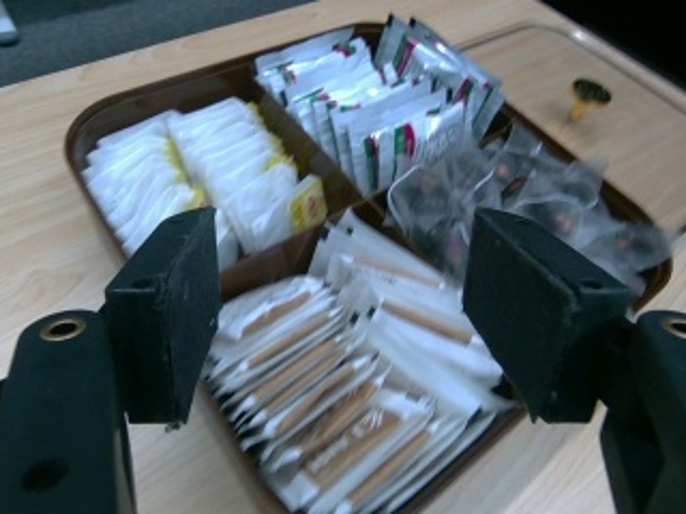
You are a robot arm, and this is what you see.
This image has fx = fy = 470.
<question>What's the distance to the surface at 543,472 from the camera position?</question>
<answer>It's 24.3cm away.</answer>
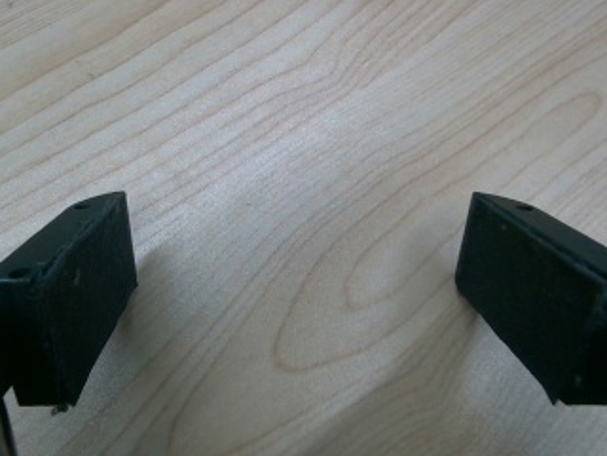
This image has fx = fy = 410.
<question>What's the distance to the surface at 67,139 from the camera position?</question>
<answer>It's 11.3cm away.</answer>
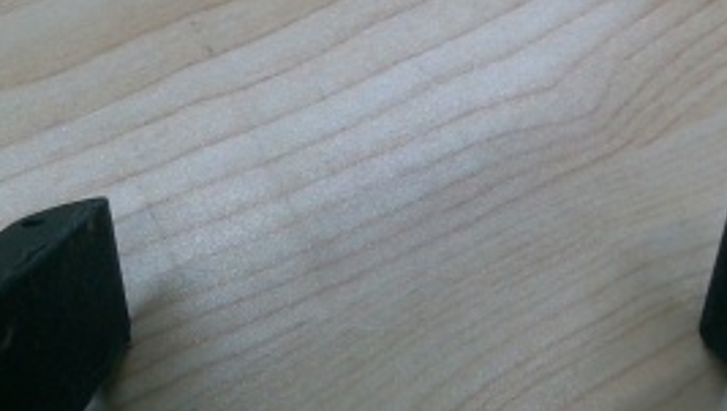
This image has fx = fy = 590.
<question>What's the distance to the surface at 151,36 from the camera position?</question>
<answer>It's 12.1cm away.</answer>
